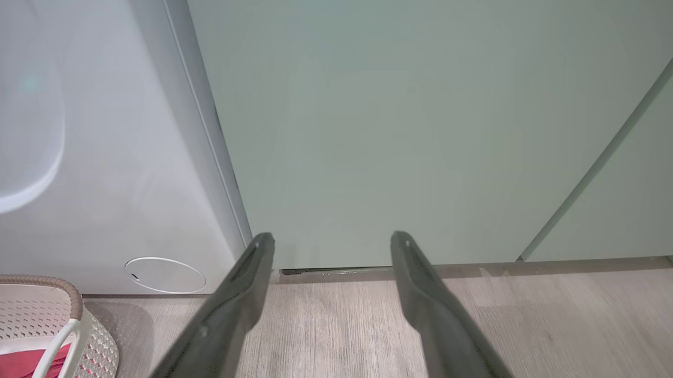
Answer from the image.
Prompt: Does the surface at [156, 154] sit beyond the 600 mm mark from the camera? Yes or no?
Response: No

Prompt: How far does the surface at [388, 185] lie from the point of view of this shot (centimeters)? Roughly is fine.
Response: 36 cm

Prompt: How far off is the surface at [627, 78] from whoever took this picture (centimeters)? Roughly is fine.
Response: 28 cm

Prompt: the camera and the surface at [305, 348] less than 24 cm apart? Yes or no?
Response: No

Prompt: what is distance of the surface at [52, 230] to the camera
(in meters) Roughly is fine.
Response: 0.36 m

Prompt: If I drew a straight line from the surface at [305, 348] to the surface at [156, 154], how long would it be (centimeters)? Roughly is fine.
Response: 37 cm

